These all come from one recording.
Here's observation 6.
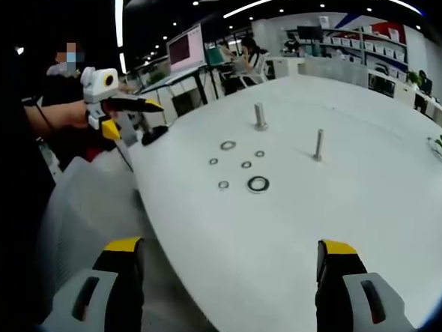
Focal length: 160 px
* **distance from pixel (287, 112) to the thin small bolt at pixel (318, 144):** 233 mm.
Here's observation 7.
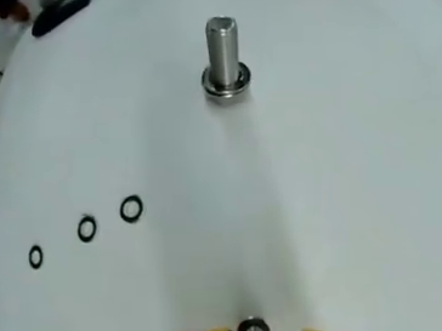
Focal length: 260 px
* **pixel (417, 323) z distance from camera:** 114 mm.
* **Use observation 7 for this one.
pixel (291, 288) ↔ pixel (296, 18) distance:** 261 mm.
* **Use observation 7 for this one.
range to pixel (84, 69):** 239 mm.
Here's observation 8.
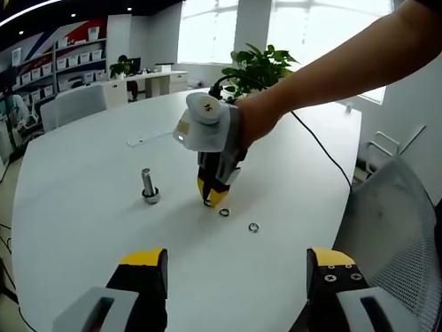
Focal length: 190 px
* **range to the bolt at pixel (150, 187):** 330 mm.
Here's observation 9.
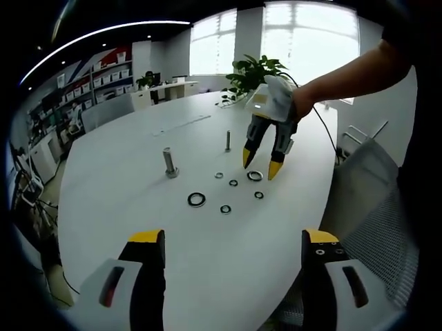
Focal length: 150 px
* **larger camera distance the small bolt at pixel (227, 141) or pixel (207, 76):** Pixel (207, 76).
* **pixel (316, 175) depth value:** 341 mm.
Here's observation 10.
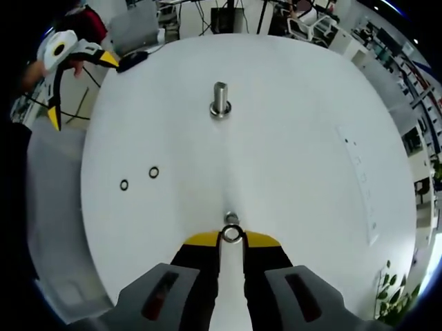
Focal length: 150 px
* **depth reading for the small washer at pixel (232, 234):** 123 mm.
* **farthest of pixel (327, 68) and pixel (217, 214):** Pixel (327, 68).
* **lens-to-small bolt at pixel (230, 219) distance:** 191 mm.
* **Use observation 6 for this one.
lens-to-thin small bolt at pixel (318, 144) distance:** 236 mm.
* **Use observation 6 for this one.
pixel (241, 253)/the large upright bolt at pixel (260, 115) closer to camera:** Pixel (241, 253).
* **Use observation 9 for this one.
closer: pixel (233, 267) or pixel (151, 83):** Pixel (233, 267).
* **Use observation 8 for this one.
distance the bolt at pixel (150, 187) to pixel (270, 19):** 3073 mm.
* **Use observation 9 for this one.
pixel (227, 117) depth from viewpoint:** 673 mm.
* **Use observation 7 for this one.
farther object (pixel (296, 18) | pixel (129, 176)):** Pixel (296, 18).
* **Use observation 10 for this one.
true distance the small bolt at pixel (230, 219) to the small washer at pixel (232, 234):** 69 mm.
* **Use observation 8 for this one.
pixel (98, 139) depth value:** 580 mm.
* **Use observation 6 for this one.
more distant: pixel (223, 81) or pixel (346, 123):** Pixel (223, 81).
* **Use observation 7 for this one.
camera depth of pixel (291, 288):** 137 mm.
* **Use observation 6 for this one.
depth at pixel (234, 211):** 217 mm.
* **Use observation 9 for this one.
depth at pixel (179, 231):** 213 mm.
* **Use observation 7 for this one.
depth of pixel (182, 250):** 154 mm.
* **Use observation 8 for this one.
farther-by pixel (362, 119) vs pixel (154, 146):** 1369 mm.
